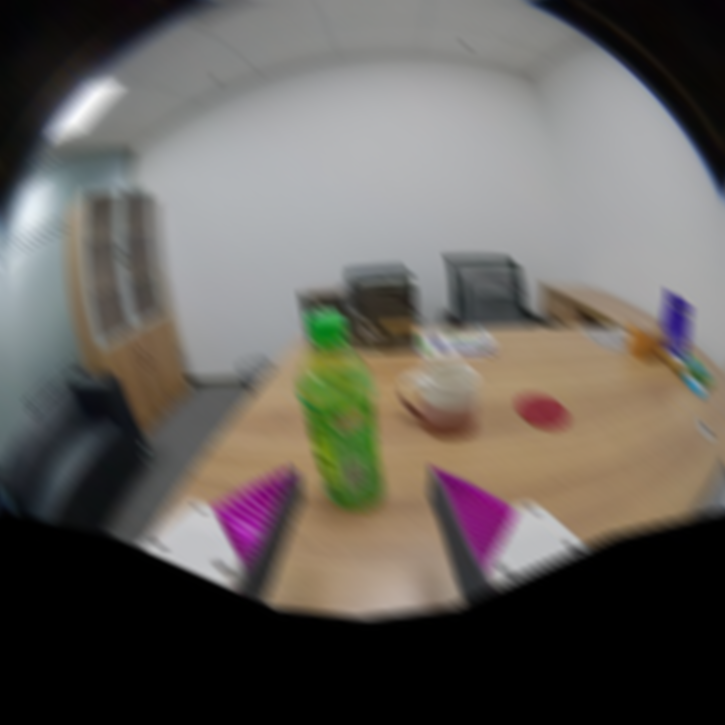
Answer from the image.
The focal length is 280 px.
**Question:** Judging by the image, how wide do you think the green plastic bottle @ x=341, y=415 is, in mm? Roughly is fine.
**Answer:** 54 millimeters

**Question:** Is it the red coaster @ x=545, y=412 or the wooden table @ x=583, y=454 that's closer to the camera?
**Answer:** The wooden table

